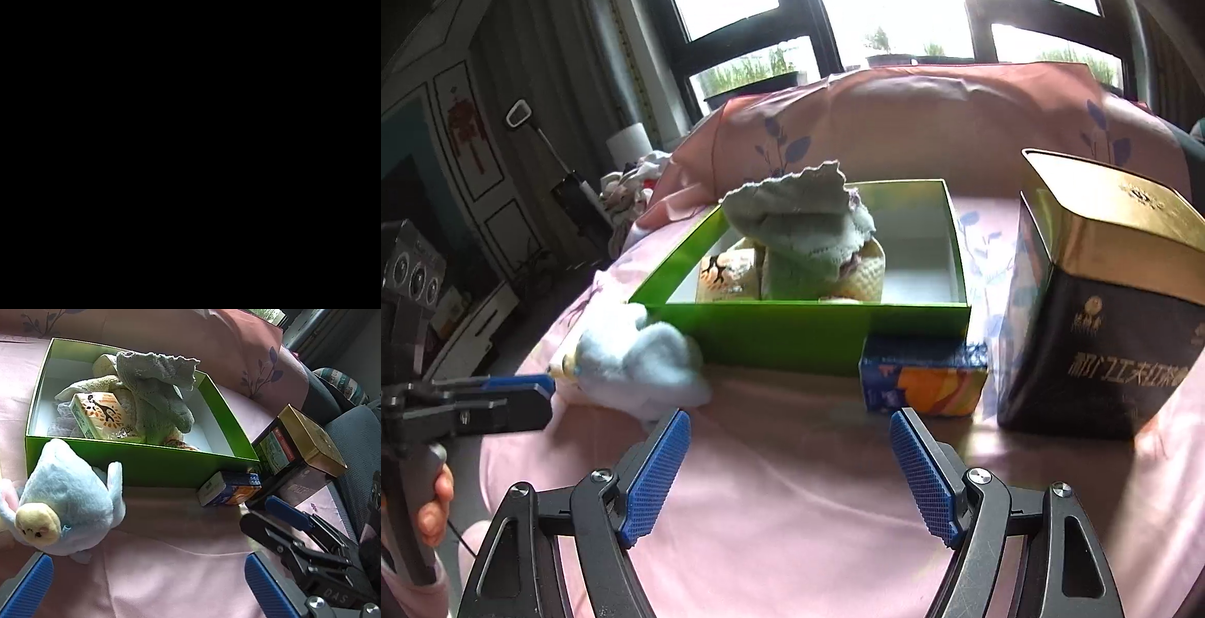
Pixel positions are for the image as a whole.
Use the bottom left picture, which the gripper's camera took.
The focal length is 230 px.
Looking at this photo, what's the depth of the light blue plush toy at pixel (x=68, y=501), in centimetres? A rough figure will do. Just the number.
11
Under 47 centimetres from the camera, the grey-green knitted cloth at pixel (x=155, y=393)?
Yes.
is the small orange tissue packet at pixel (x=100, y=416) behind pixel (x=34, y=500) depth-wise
Yes.
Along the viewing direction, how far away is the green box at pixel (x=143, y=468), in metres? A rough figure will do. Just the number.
0.23
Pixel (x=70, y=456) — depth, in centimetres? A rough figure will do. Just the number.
13
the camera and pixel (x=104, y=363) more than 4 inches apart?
Yes.
